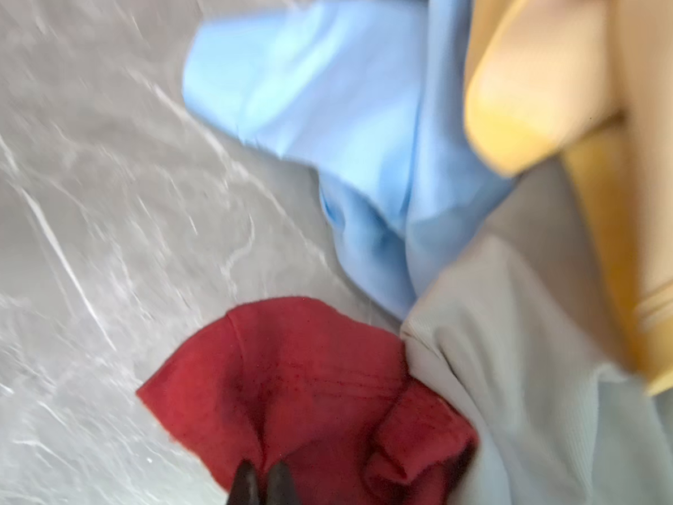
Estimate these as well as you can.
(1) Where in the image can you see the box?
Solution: No box in this image.
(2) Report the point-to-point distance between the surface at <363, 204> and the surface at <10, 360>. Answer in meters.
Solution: 0.237
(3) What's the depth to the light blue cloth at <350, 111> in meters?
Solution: 0.206
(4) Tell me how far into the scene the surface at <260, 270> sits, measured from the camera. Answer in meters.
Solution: 0.236
